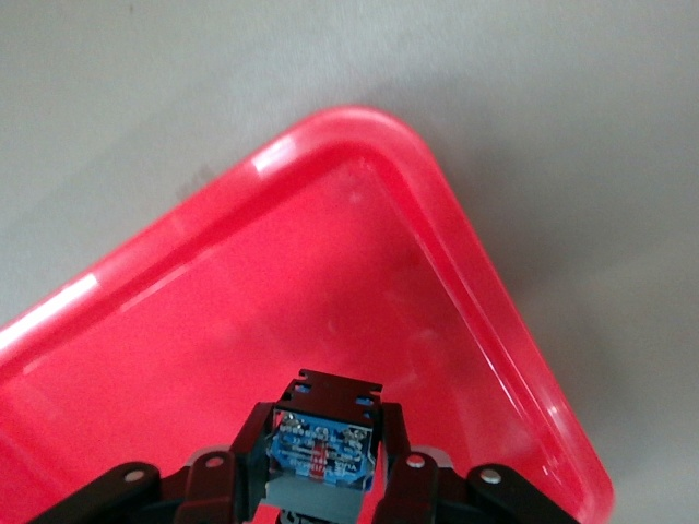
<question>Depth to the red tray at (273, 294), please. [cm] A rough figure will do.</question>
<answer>Roughly 22 centimeters from the viewpoint.</answer>
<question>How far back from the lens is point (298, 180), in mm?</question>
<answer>The camera is 192 millimeters from point (298, 180).</answer>
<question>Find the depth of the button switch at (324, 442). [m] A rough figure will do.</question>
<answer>The button switch at (324, 442) sits about 0.14 meters away.</answer>
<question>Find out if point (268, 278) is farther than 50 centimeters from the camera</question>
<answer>Nope.</answer>
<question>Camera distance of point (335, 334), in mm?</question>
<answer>Looks like 223 millimeters.</answer>
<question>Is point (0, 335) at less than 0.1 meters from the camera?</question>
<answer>Nope.</answer>
